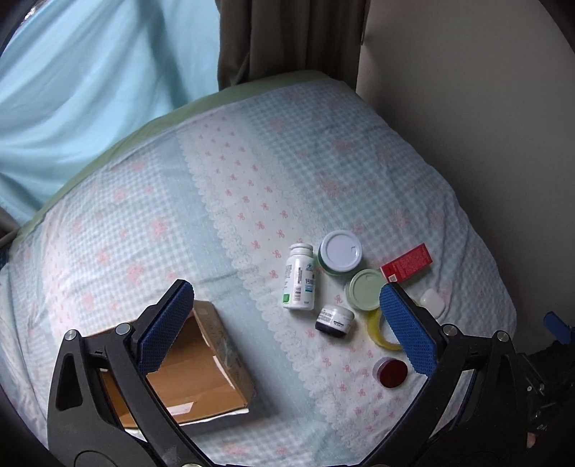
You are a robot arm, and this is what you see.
Question: Starting from the centre of the picture, which direction leads away from the tape roll, right or left?
Answer: left

Question: Would the NumPy slice img[:, img.shape[1] // 2:] include the tape roll?
Answer: yes

